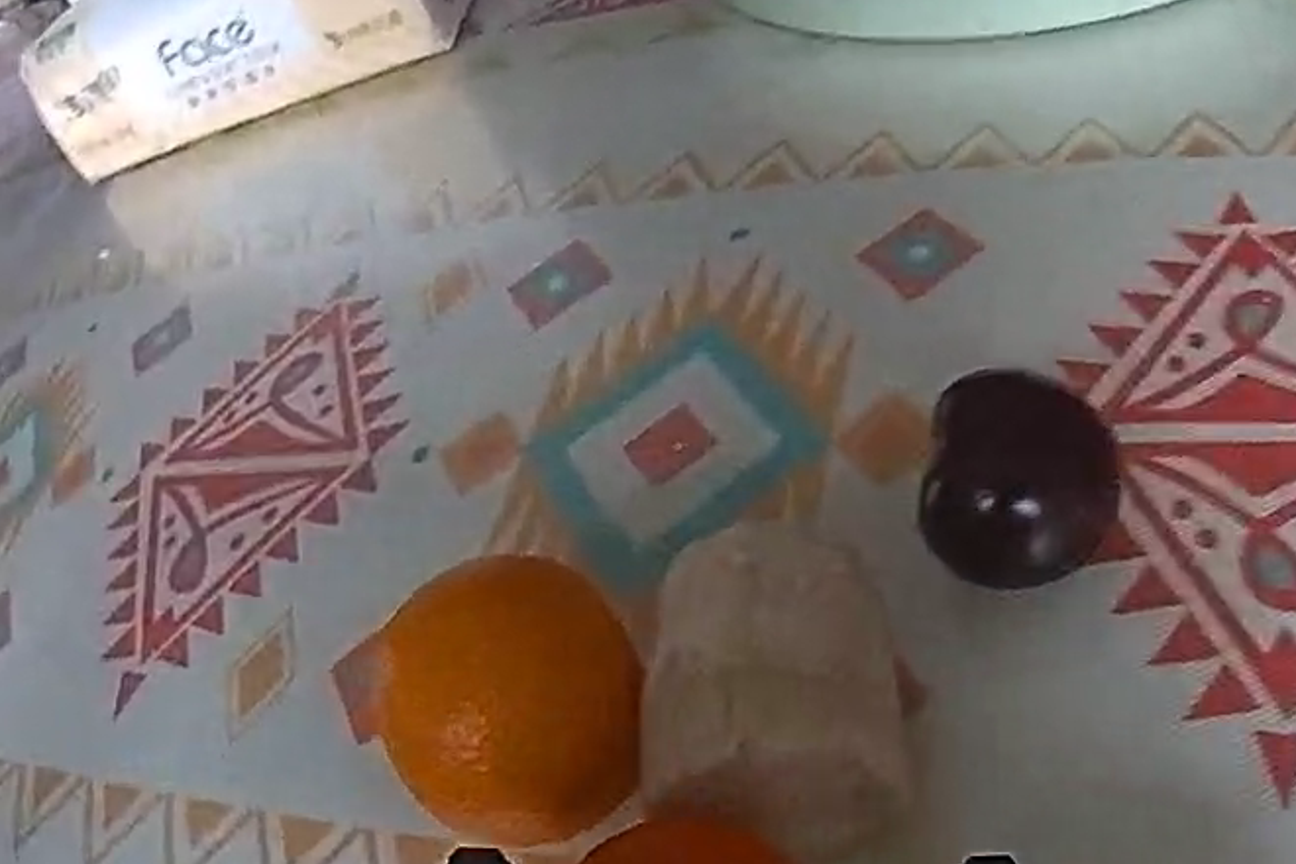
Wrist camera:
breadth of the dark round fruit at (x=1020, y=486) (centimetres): 2.4
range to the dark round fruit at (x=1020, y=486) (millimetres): 142
